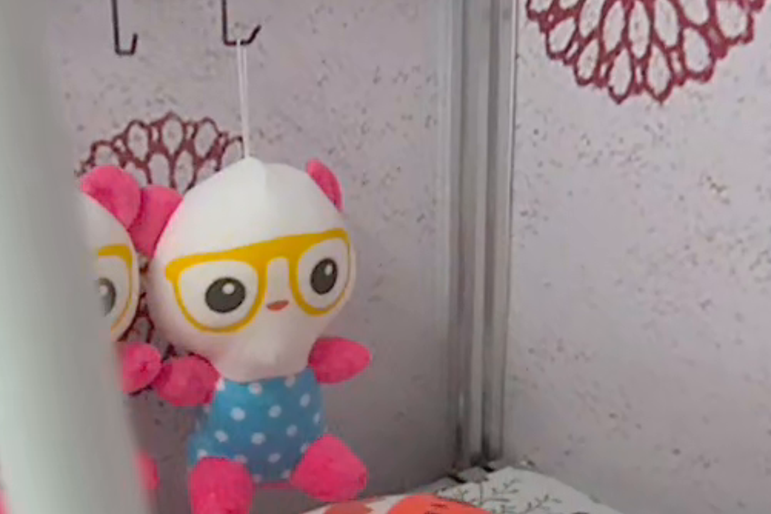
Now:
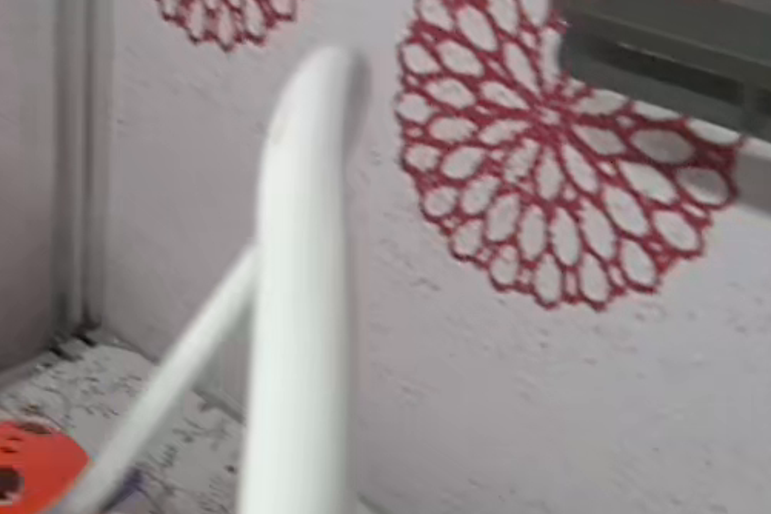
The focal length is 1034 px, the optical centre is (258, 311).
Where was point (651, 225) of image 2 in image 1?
out of view
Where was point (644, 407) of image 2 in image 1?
out of view
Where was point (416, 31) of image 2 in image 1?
out of view
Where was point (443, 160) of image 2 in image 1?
out of view
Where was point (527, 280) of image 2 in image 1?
out of view
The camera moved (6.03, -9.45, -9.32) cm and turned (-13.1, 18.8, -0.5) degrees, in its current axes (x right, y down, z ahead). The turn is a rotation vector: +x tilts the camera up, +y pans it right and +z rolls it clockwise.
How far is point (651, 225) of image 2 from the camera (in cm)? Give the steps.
Match in image 1: out of view, so can't triangulate
Depth: about 55.6 cm
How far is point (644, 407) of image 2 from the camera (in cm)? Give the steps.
Match in image 1: out of view, so can't triangulate
Depth: about 58.8 cm
